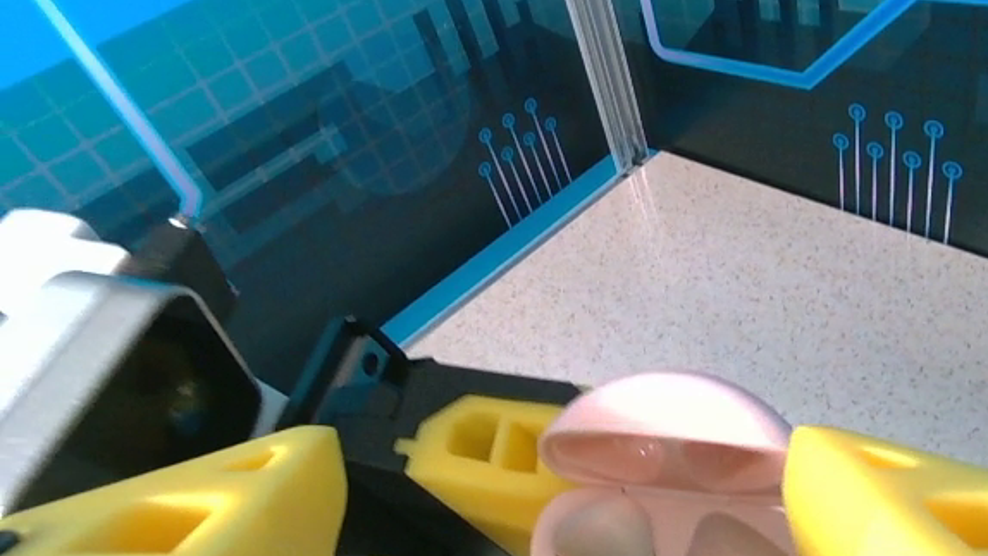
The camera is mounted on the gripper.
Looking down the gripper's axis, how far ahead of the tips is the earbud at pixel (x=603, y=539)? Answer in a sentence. Along the gripper's pointing direction, the earbud at pixel (x=603, y=539) lies ahead of the fingertips by 0.010 meters.
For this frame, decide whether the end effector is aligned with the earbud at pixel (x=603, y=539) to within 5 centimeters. Yes
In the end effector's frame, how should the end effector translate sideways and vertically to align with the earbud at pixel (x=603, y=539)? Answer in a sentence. Aligning the claw with the earbud at pixel (x=603, y=539) in the end effector's frame takes 0.007 meters to the right and 0.030 meters down.
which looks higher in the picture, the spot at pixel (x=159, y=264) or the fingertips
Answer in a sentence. The spot at pixel (x=159, y=264) is higher in the picture.
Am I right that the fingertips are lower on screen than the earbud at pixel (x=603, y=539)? No.
